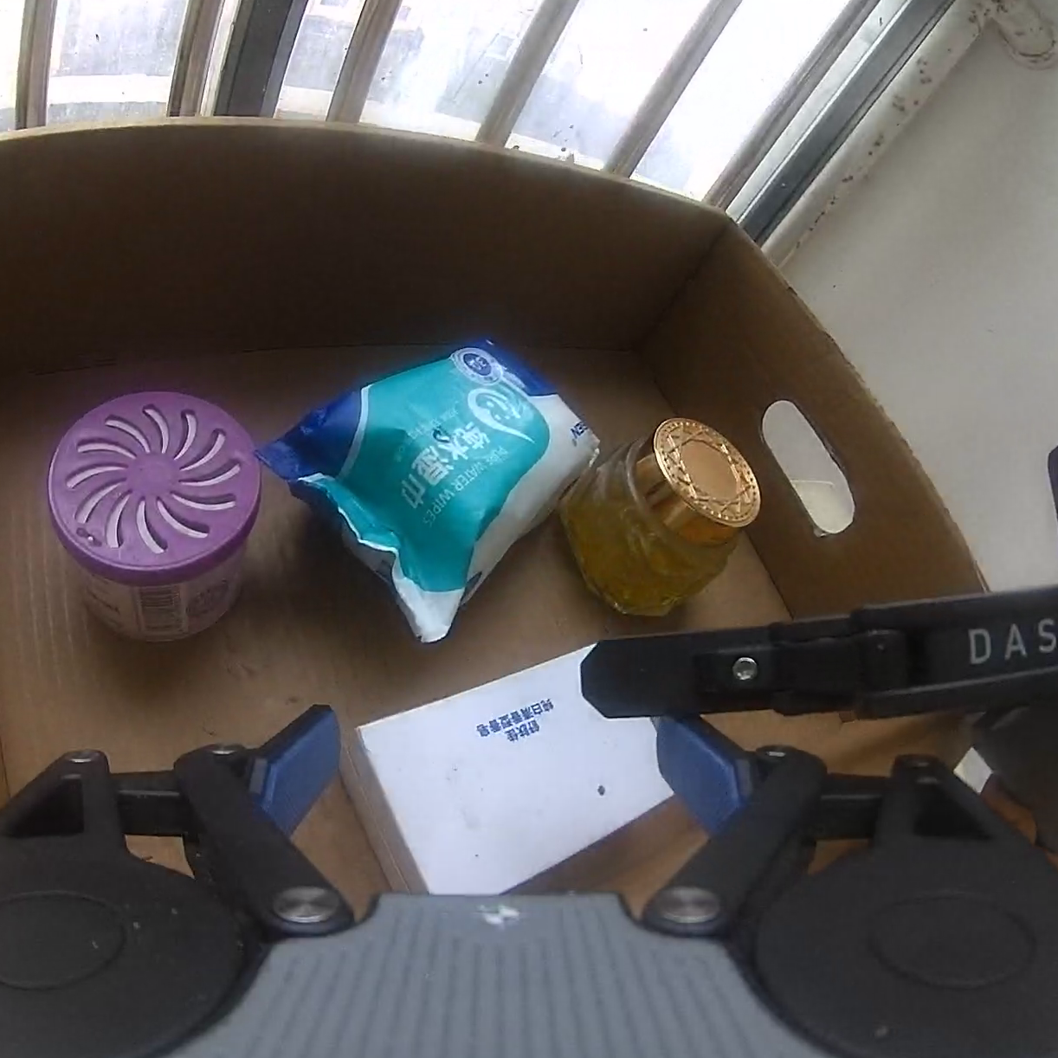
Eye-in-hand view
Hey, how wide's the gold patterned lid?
approx. 2.0 inches
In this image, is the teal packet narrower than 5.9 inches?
yes
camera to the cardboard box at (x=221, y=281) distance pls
approx. 10.1 inches
